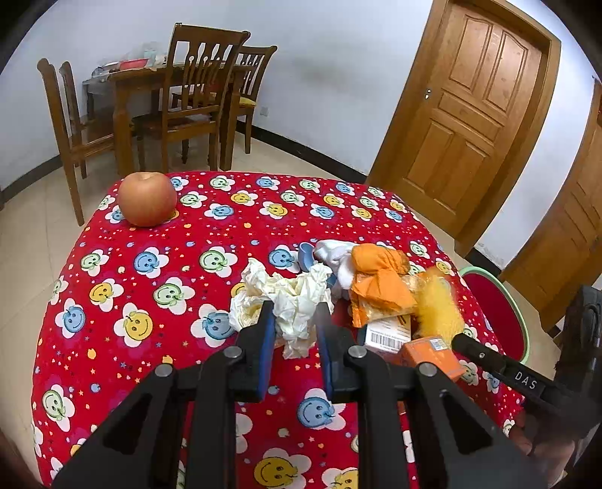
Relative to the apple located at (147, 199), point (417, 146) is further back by 128.8 centimetres.
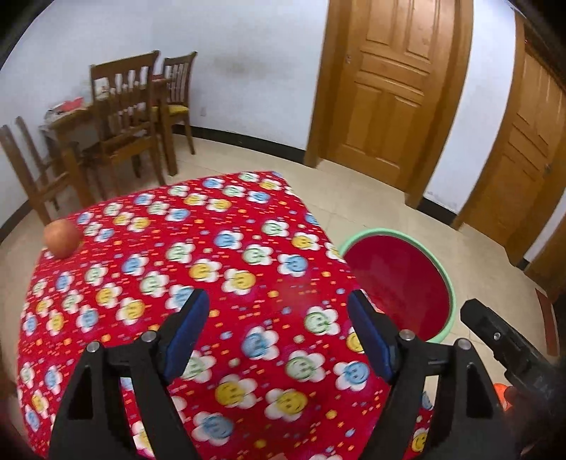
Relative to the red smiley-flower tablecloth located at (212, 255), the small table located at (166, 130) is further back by 91.1 centimetres.
